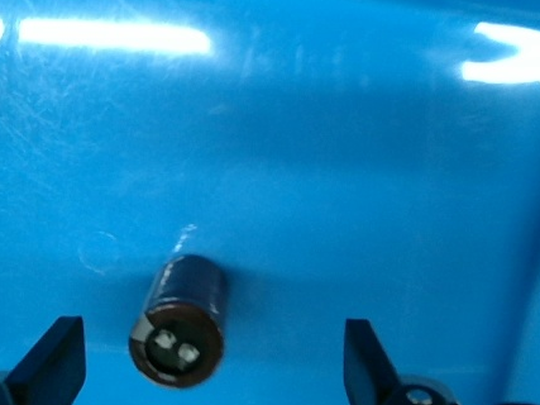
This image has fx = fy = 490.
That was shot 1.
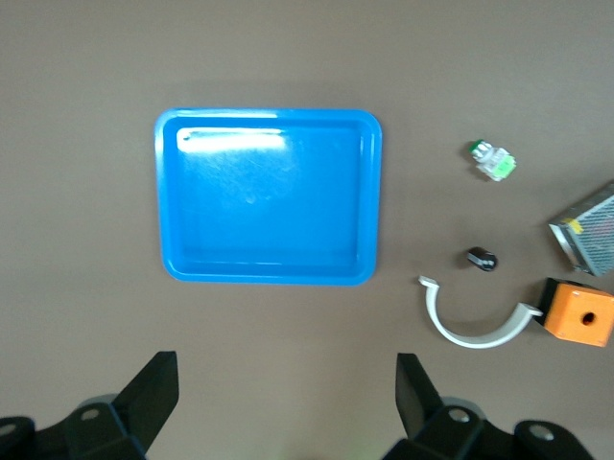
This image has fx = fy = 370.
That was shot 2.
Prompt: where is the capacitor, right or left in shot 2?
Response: right

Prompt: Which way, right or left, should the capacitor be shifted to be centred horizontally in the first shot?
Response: right

